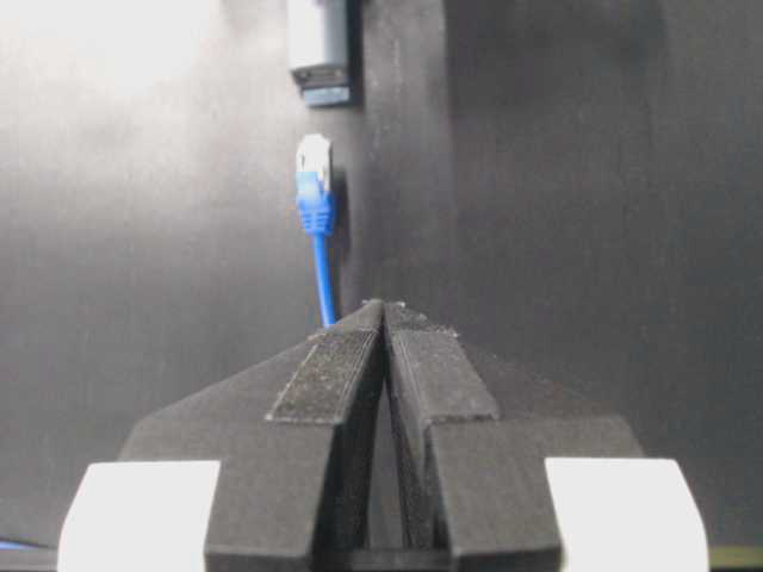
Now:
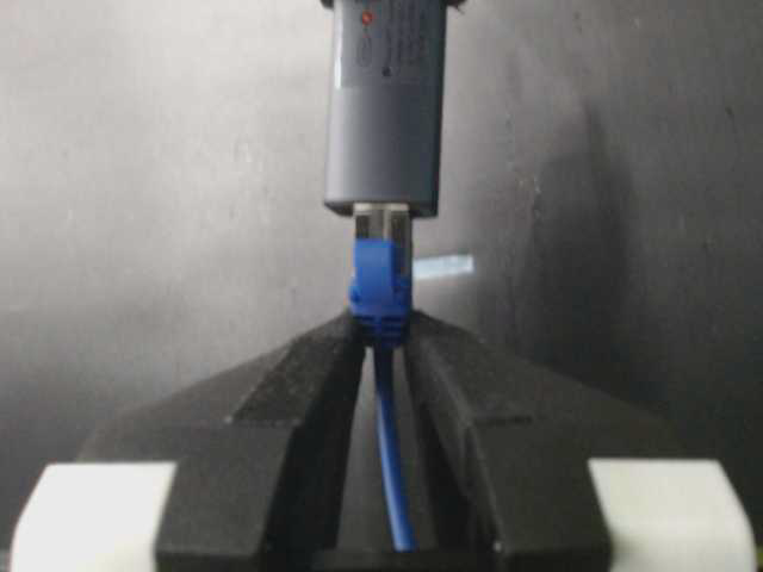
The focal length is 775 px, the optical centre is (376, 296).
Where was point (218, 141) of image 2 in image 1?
out of view
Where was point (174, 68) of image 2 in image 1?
out of view
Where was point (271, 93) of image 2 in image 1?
out of view
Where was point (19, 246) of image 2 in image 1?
out of view
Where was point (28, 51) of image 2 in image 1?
out of view
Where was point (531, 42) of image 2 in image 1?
out of view
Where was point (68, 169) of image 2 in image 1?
out of view
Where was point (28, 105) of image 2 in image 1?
out of view
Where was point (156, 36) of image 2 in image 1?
out of view
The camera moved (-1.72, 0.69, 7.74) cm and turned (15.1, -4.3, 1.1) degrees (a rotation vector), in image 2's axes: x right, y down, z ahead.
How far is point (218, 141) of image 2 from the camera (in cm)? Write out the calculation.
Match in image 1: out of view, so can't triangulate
Estimated depth ≈ 24.4 cm
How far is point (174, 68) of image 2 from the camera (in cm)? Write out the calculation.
Match in image 1: out of view, so can't triangulate
Estimated depth ≈ 25.8 cm
